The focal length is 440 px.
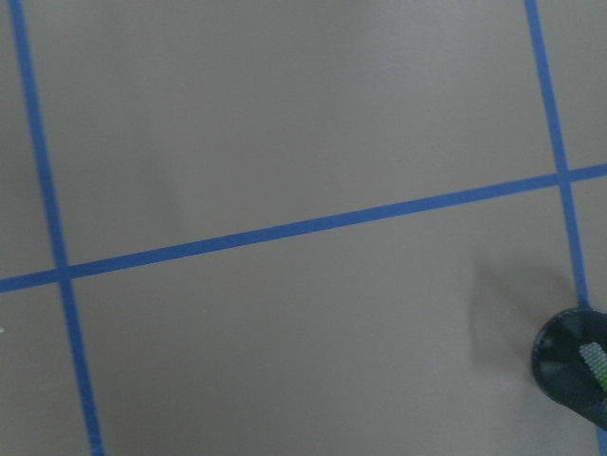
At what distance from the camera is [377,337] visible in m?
0.35

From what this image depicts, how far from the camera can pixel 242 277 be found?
34.5 cm

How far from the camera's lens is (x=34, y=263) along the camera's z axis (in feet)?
1.10

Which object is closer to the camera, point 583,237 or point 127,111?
point 127,111

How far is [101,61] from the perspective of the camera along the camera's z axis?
336 millimetres

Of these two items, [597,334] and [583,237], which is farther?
[583,237]

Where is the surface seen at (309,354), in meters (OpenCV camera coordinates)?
(0.005, 0.099, 0.349)

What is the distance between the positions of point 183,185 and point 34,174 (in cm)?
11.2

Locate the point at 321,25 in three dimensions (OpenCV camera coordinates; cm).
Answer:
(1.5, -16.1, 34.6)

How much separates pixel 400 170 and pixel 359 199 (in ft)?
0.13

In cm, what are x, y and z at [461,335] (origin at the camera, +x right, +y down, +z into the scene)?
(12.7, 8.5, 35.5)

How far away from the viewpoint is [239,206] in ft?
1.13

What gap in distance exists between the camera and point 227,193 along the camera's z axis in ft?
1.12

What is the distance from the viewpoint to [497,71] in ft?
1.16

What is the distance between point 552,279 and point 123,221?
0.34 metres

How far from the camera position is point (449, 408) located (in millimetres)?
355

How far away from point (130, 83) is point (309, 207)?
167 millimetres

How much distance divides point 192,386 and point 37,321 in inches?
5.03

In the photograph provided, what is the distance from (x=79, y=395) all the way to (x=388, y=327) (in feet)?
0.81

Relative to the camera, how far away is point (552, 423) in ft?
1.18
